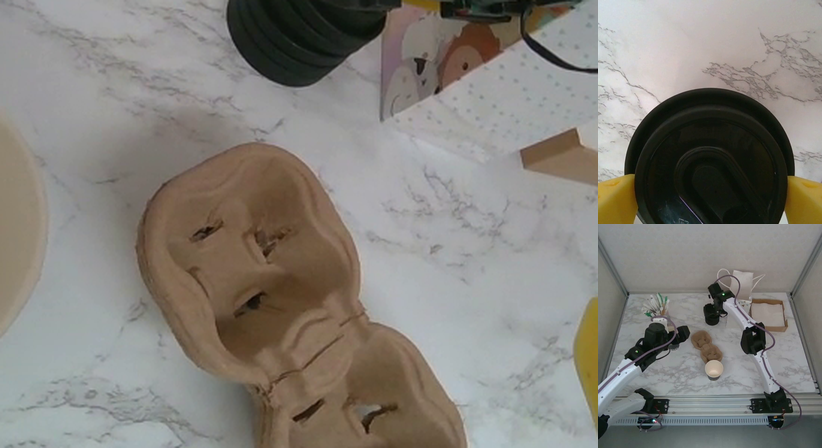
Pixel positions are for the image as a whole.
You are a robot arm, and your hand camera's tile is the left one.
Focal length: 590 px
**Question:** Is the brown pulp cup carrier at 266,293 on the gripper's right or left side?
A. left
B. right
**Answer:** A. left

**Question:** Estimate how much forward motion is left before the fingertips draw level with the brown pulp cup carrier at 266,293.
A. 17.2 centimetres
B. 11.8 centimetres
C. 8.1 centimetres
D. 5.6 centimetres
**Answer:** A. 17.2 centimetres

